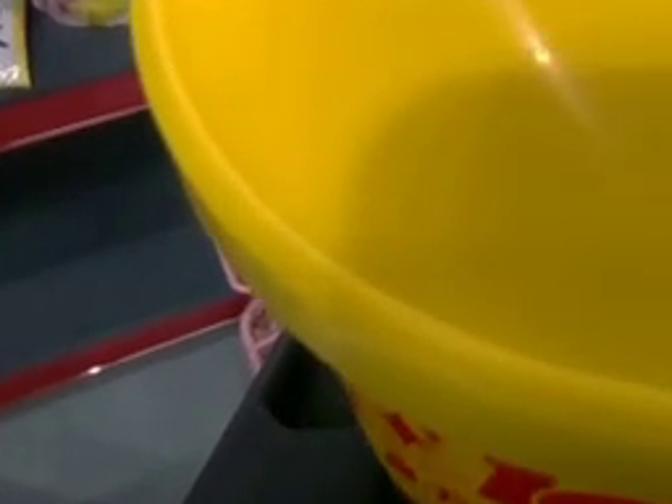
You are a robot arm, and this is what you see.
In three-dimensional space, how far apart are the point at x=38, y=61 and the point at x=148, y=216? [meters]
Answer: Around 0.391 meters.
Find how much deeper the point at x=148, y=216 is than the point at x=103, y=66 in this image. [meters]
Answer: Around 0.373 meters.
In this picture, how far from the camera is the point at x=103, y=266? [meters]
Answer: Around 1.214 meters.
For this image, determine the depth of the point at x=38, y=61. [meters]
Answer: Around 0.872 meters.
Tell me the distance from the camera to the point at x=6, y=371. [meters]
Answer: Around 1.169 meters.
